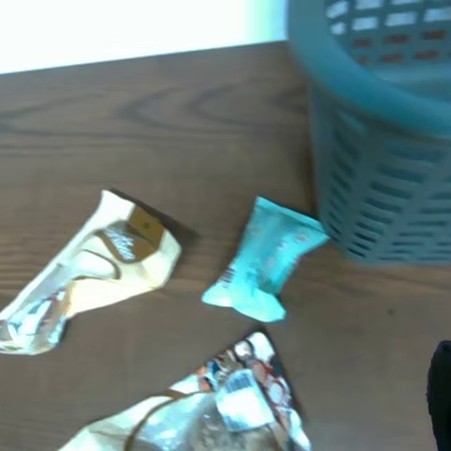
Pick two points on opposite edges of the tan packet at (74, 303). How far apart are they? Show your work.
Real size ~ 17.8 cm
Endpoints: (31, 354), (152, 216)
Apparent size = sqrt((152 - 31)**2 + (354 - 216)**2) = 184 px
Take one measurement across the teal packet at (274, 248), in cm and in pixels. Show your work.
Real size ~ 11.5 cm
Endpoints: (240, 312), (295, 212)
Apparent size = sqrt((295 - 240)**2 + (312 - 212)**2) = 114 px
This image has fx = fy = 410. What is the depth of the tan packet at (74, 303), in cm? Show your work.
Depth = focal length * real size / apparent size = 410 * 17.8 / 184 = 39.7 cm
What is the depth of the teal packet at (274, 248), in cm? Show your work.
Depth = focal length * real size / apparent size = 410 * 11.5 / 114 = 41.4 cm
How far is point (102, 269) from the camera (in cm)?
38.7
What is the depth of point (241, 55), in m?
0.55
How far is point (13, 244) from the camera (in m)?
0.48
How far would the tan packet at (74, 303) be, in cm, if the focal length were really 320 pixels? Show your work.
Depth = focal length * real size / apparent size = 320 * 17.8 / 184 = 31.0 cm
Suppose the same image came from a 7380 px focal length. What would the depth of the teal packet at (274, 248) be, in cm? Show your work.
Depth = focal length * real size / apparent size = 7380 * 11.5 / 114 = 744.5 cm
